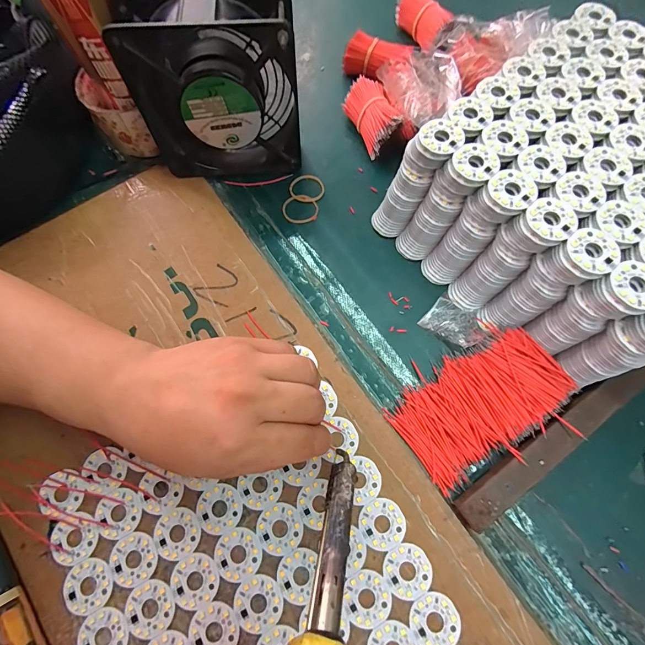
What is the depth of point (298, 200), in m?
0.309
